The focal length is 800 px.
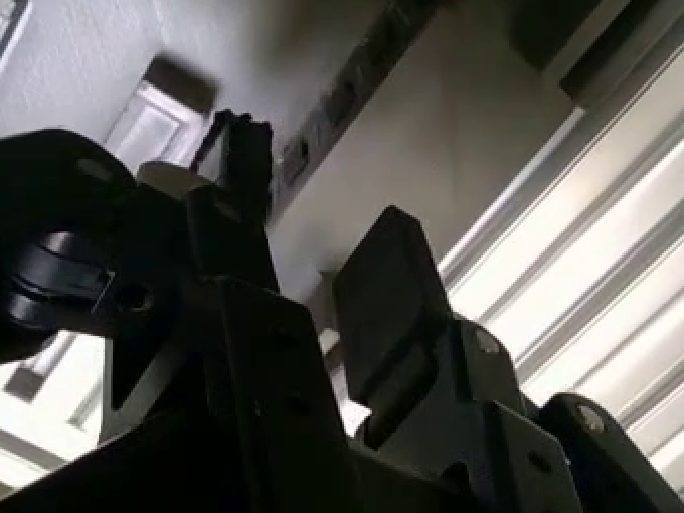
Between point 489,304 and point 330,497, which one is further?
point 489,304

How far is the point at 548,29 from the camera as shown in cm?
18.1

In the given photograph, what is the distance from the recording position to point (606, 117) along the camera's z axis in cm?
20.2

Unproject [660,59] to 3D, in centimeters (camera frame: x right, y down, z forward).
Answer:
(7.6, -4.7, 19.5)

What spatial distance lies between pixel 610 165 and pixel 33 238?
0.522 feet

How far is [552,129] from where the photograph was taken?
195 mm

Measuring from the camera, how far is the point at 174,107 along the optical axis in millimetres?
175

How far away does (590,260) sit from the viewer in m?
0.223

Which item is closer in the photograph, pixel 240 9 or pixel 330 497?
pixel 330 497

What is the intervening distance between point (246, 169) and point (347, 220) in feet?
0.246

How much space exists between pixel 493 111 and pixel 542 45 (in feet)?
0.061

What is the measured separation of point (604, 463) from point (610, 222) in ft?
0.407

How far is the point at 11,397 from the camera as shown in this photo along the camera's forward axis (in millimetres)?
237

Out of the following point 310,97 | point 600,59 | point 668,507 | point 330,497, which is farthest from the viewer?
point 310,97

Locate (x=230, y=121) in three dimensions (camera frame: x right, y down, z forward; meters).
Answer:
(-0.020, -0.024, 0.140)

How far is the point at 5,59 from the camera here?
0.176 metres

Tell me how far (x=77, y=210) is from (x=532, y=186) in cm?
14.1

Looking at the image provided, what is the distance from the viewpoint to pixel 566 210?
215 millimetres

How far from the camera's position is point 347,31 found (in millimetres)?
179

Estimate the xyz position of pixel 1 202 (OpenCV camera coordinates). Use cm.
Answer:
(-4.0, -0.6, 9.0)

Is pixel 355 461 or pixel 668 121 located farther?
pixel 668 121

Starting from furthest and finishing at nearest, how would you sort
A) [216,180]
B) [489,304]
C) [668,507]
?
[489,304] → [216,180] → [668,507]

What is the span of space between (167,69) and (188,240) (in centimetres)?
8.7
